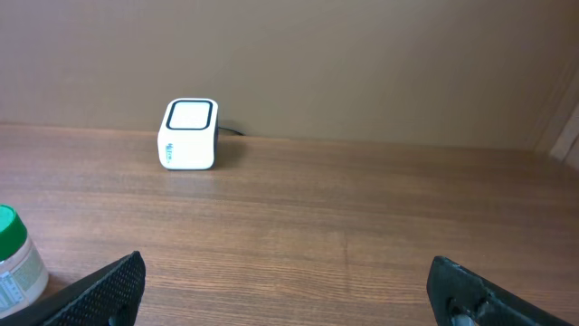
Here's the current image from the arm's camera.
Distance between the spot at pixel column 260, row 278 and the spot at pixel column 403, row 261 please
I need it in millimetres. Roughly 165 mm.
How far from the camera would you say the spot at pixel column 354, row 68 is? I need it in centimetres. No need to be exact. Roughly 56 cm.
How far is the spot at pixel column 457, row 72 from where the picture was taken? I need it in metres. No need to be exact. Roughly 0.56 m.
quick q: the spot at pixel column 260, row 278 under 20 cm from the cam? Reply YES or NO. NO.
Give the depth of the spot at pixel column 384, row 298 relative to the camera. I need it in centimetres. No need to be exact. Roughly 29 cm.
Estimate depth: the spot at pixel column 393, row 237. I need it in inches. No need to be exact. Roughly 15 in.
